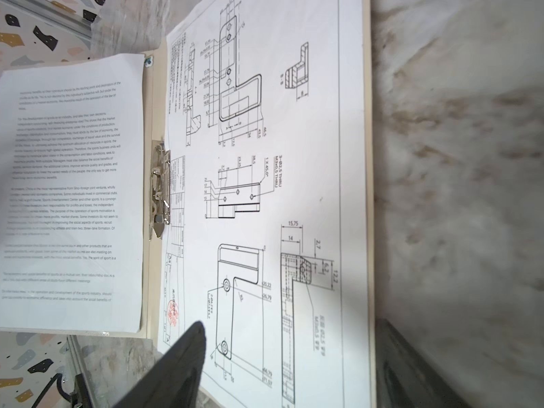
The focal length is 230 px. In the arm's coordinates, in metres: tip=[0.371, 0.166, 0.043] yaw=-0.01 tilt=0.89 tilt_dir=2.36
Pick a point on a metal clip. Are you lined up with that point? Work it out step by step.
Metal clip: at (159, 190)
Going straight down, the gripper lands at: (319, 316)
Offset right in the picture ~ -0.185 m
Offset up in the picture ~ 0.076 m
Picture right, in the arm's axes = (cos(yaw), sin(yaw)) = (cos(-0.01), sin(-0.01)) = (1.000, -0.010)
Picture up, in the arm's axes = (-sin(yaw), cos(yaw)) = (0.010, 1.000)
Move = offset right * picture right + offset up * picture up = -0.185 * (1.000, -0.010) + 0.076 * (0.010, 1.000) = (-0.184, 0.078) m
Goal = tip + move = (0.371, 0.166) + (-0.184, 0.078) = (0.187, 0.244) m
Distance to move = sqrt((-0.184)**2 + 0.078**2) = 0.200 m
Lined up (within 0.02 m)? 0.200 >= 0.02, so no
